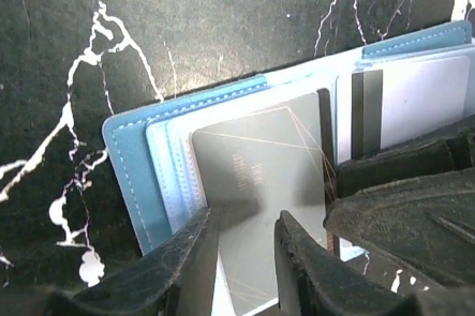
Input: How far is the grey card at (257, 164) laterally from where the fingertips are in cm? Leave out the unit. Use signs: + is left.
Output: -0.5
Input: Is the pale striped card at (418, 99) left or right of the gripper, and by how much in cm? Leave out the unit. Use signs: + is left.
Output: -7.1
Input: How far is it, along the gripper's heading, from the fingertips to the grey card at (257, 164) in cm? Leave out the unit.
Output: 1.8
